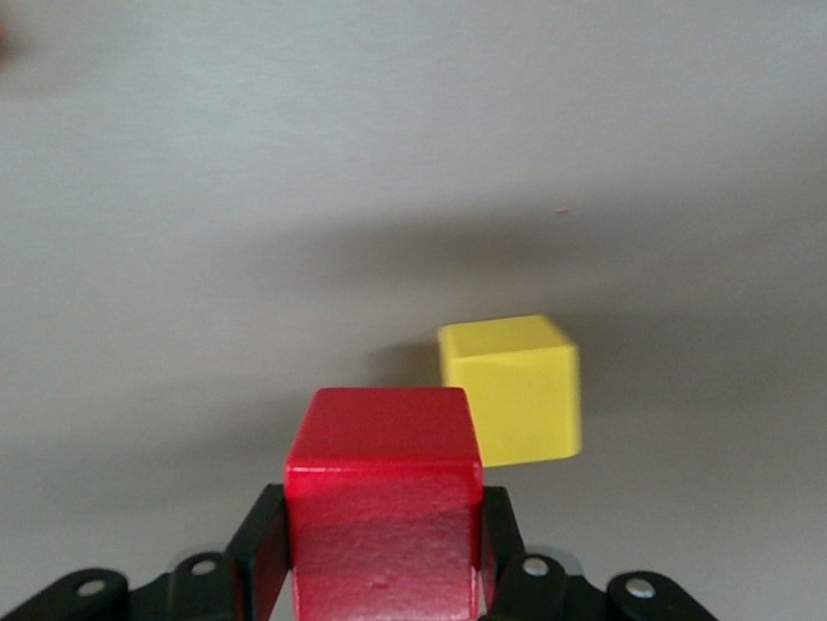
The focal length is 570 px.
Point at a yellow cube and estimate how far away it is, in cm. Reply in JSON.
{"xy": [512, 390], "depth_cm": 22.4}
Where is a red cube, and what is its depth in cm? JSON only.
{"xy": [384, 508], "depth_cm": 14.5}
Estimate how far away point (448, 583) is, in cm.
14.9
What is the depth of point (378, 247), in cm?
25.4
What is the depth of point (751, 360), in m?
0.278
